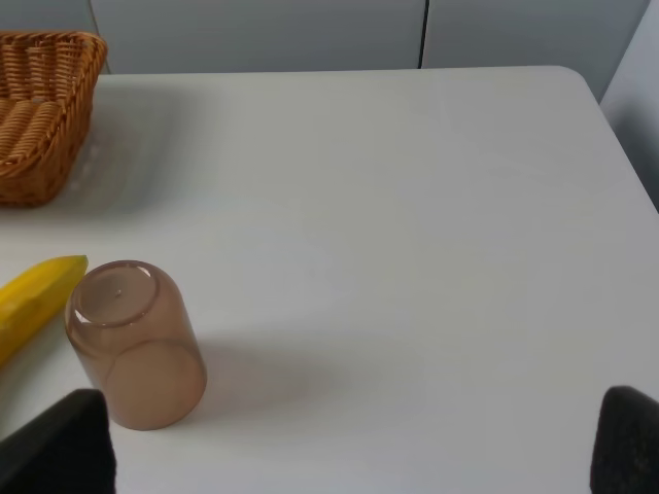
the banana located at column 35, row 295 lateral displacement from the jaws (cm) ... left: 20.1
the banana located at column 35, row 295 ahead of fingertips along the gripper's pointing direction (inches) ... 11.1
